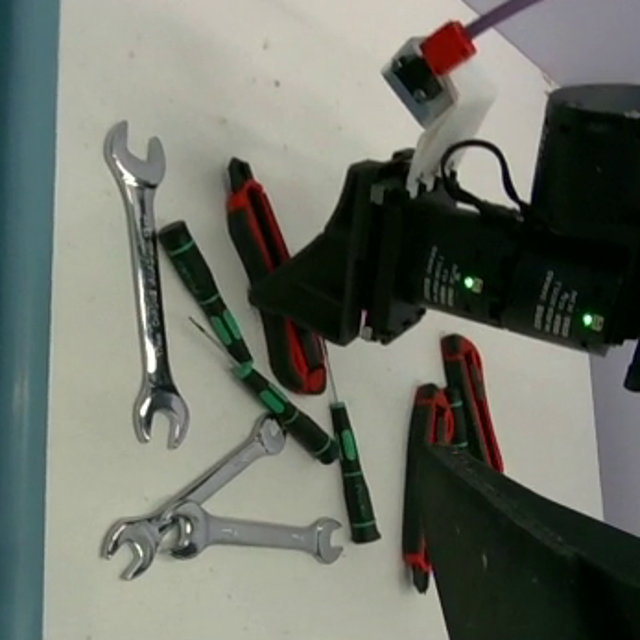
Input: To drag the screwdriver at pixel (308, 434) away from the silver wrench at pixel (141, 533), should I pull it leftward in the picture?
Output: no
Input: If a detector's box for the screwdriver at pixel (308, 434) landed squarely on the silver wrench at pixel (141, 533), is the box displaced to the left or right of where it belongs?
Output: left
